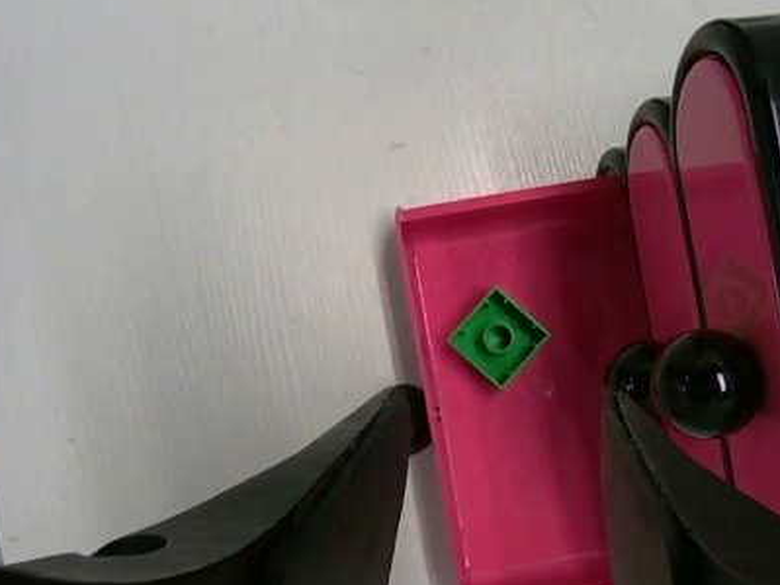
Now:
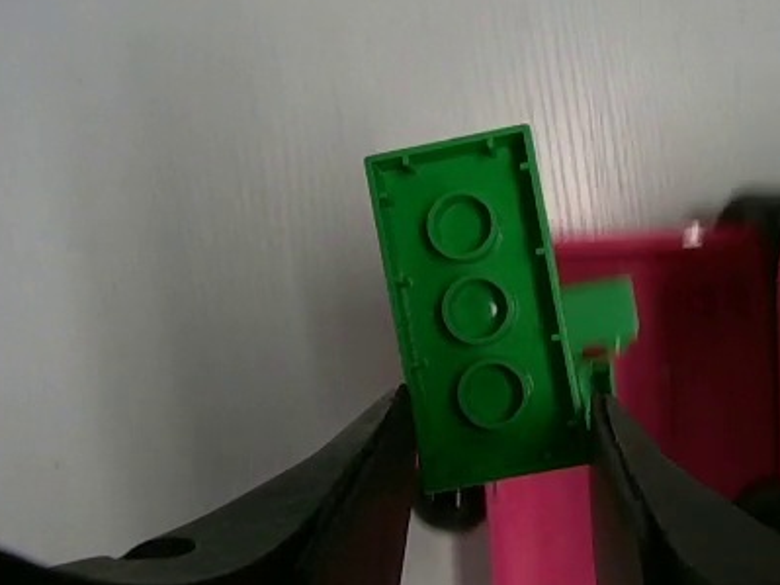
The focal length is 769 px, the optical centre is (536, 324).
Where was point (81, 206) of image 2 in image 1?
[83, 228]
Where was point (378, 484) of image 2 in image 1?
on the gripper
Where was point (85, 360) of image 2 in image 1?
[92, 352]
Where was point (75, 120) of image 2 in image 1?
[75, 161]
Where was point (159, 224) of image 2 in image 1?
[147, 235]
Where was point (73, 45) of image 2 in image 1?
[71, 105]
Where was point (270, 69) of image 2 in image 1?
[228, 107]
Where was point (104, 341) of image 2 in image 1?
[108, 334]
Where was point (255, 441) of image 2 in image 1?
[238, 405]
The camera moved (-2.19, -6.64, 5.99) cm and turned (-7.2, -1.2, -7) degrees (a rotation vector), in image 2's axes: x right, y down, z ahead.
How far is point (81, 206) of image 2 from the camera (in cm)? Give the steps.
Same point in image 1: (83, 228)
Lens distortion: small
With the camera's turn undone = (83, 228) rotated by (7.2, 1.2, 7) degrees = (113, 75)
Parallax in y = 75 - 206 = -131 px
Pixels from centre = 75 - 324 = -249 px
Depth = (focal length * move down - pixels from centre * move ahead) / parallax = (769 * (-6.64) - (-249) * 5.99) / (-131) = (-5106.16 - (-1491.51)) / (-131) = -3614.65 / (-131) = 27.6 cm
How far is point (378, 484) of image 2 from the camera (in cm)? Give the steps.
Same point in image 1: it moves with the camera, so can't triangulate
Estimated depth ~ 10.8 cm
